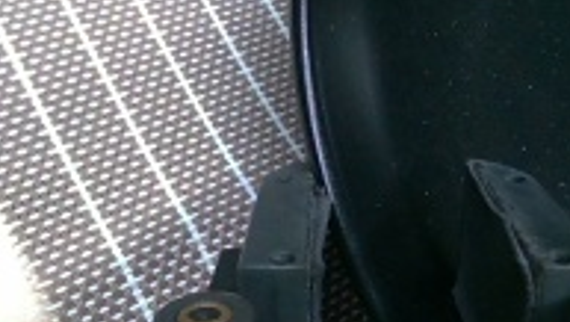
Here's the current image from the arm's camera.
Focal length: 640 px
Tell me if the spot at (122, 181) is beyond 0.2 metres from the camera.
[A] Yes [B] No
B
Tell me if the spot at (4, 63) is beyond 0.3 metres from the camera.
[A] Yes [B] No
B
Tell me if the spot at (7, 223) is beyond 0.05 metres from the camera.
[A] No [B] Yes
B
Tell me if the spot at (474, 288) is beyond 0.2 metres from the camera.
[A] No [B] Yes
A
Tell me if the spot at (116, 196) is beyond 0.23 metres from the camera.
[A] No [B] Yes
A
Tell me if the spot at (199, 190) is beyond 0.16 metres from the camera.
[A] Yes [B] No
B
